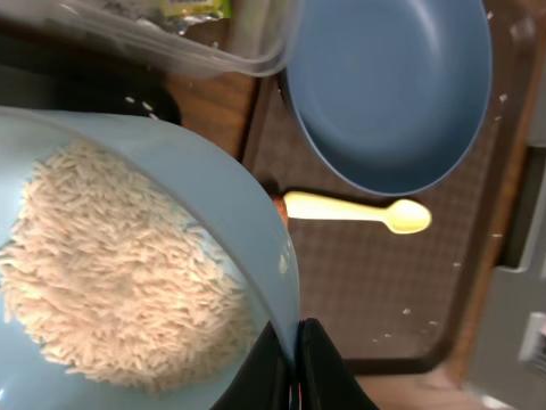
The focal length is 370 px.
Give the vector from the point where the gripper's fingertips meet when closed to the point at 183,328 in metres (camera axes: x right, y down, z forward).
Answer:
(-0.038, 0.014, 0.049)

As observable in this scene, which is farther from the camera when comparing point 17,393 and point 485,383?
point 485,383

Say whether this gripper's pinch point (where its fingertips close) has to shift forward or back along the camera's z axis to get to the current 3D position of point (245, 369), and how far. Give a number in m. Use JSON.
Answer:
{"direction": "back", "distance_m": 0.027}

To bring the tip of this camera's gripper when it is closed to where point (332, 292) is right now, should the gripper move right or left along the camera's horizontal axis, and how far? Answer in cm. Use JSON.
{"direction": "right", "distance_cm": 5.3}

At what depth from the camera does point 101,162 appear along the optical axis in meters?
0.131

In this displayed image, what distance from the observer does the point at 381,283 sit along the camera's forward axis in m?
0.366

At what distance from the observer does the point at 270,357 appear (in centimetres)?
7.2

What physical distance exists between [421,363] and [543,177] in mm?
252

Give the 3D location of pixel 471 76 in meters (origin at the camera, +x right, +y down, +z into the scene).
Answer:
(0.180, -0.116, 0.324)

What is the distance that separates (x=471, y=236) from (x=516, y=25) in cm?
23.4

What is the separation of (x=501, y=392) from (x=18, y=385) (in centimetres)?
46.8

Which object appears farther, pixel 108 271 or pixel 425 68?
pixel 425 68

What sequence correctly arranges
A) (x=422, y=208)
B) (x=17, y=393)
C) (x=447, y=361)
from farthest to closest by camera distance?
1. (x=447, y=361)
2. (x=422, y=208)
3. (x=17, y=393)

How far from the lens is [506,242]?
1.439 ft

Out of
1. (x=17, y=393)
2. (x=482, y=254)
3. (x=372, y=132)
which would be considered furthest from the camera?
(x=482, y=254)

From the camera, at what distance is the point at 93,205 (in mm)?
134

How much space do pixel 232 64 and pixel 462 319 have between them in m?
0.377

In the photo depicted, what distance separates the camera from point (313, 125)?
0.307m

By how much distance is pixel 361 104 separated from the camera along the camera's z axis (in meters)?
0.325

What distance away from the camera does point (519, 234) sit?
0.423 m

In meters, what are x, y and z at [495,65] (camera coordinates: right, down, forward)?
(0.240, -0.151, 0.386)

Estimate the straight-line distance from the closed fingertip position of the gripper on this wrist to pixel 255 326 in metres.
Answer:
0.045

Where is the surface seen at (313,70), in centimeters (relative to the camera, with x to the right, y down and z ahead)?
(3.3, -11.0, 30.1)

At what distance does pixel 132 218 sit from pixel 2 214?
4.4cm

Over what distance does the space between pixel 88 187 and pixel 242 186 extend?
6.3 cm

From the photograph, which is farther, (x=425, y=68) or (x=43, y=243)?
(x=425, y=68)

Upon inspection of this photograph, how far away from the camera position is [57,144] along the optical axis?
12.7 centimetres
